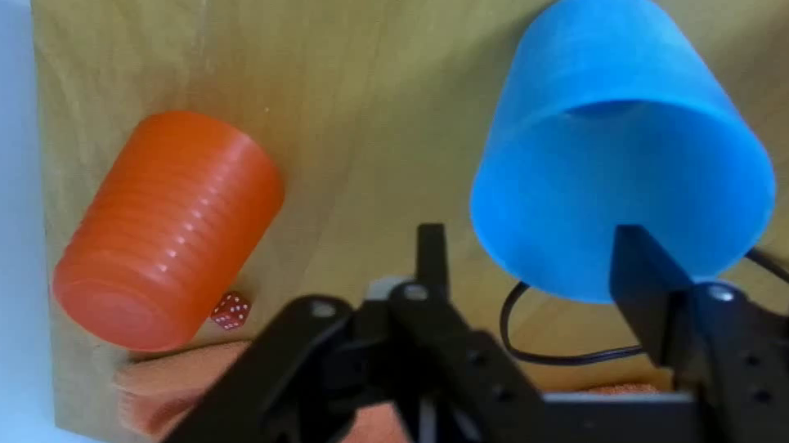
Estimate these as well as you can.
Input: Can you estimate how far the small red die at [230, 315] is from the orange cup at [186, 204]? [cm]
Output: It comes to 14.0 cm.
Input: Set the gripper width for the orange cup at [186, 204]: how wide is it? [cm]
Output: About 6.4 cm.
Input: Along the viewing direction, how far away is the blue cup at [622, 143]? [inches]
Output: Roughly 8.8 in from the viewpoint.
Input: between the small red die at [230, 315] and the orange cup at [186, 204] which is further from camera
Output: It would be the small red die.
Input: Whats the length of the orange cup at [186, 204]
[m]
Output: Probably 0.103 m.
